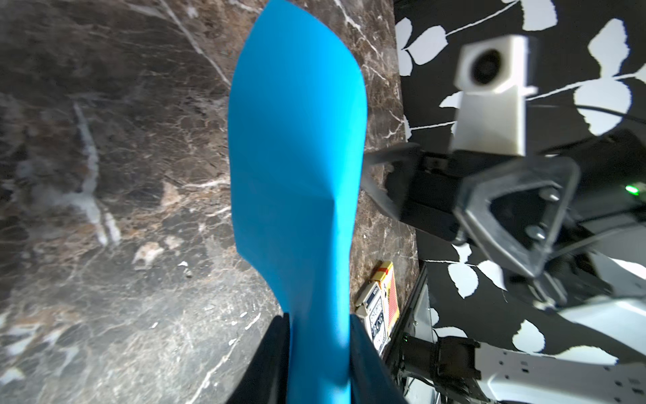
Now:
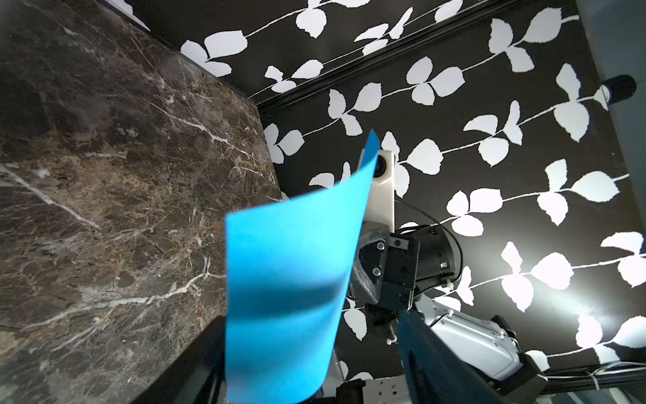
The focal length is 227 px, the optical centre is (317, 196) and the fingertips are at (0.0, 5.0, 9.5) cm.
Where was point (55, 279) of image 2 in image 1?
[206, 143]
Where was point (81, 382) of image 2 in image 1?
[231, 254]
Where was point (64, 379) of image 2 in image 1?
[217, 247]
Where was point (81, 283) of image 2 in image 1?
[228, 155]
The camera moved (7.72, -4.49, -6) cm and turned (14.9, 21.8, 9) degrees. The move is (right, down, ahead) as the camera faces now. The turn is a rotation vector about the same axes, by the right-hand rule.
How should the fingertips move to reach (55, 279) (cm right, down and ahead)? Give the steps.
In image 1: (206, 143)
Lens distortion: small, but non-square pixels can throw off triangulation
Depth: about 18.8 cm
Right of the camera: about -21.8 cm
Down from the camera: about 6.5 cm
Offset = (right, down, depth) - fingertips = (-21.8, 6.5, 18.8) - (0.0, 5.0, 9.5) = (-21.8, 1.5, 9.3) cm
Is that point where the fingertips would close? no
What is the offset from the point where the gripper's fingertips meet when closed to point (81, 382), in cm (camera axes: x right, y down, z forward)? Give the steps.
In image 1: (231, 254)
Lens distortion: small
Corrected for the turn = (231, 254) rotated by (-14.9, -21.8, -9) degrees = (107, 380)
Shift in x = 107 - 81 = 26 px
Pixels from centre = 107 - 317 = -210 px
Depth = (focal length * move right - pixels from centre * move ahead) / shift = (227 * 7.72 - (-210) * (-6)) / 26 = (1752.44 - 1260) / 26 = 492.44 / 26 = 18.9 cm
Right of the camera: about -19.7 cm
Down from the camera: about 14.6 cm
Offset = (right, down, depth) - fingertips = (-19.7, 14.6, 18.9) - (0.0, 5.0, 9.5) = (-19.7, 9.6, 9.4) cm
Is that point where the fingertips would close? no
